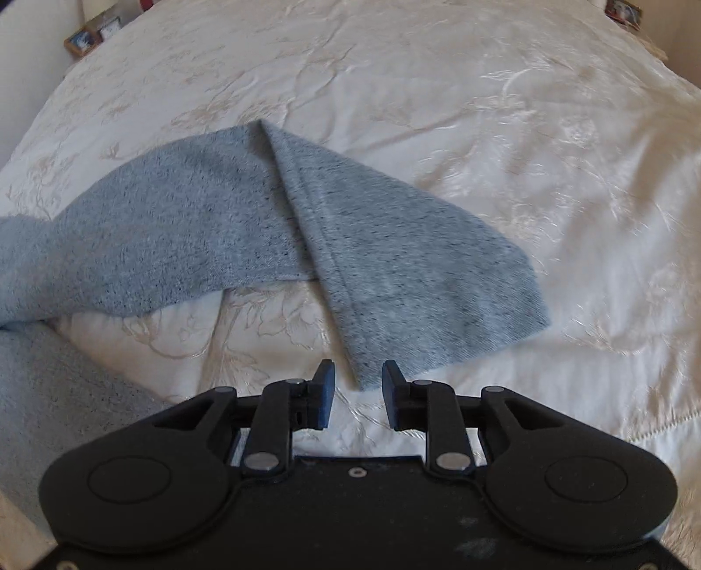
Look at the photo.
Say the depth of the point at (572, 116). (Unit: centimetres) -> 27.6 cm
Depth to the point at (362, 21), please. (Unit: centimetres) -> 40.5 cm
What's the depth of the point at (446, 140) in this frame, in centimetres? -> 26.4 cm
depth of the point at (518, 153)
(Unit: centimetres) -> 25.8 cm
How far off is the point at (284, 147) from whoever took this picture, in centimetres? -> 23.5 cm
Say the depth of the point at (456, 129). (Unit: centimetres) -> 27.0 cm
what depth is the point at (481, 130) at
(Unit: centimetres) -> 27.0 cm
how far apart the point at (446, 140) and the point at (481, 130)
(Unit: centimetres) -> 4.3 cm
